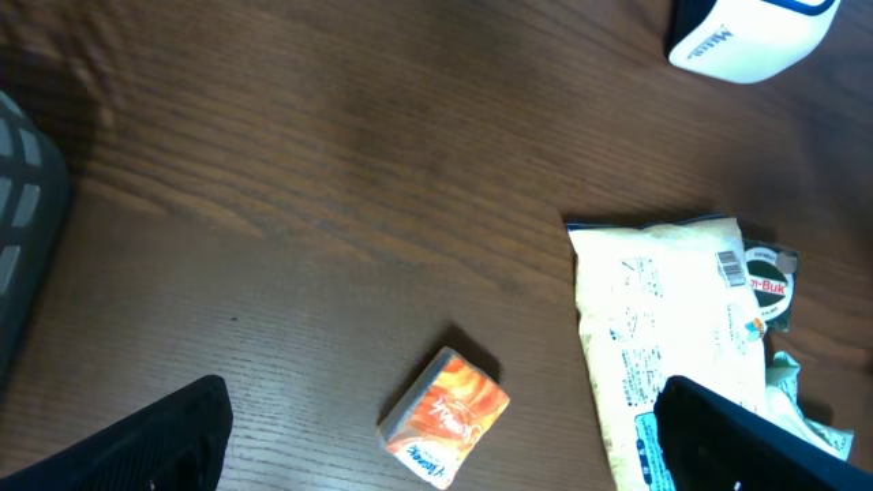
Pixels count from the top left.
Q1. To reach the white scanner, which way would the orange box at (453, 403) need to slide across the image, right or left?
A1. right

Q2. Which vertical image direction gets the gripper out of the way of the white scanner?
A2. down

Q3. Toward the orange box at (453, 403) in the image: is the white scanner moved up or down?
A3. down

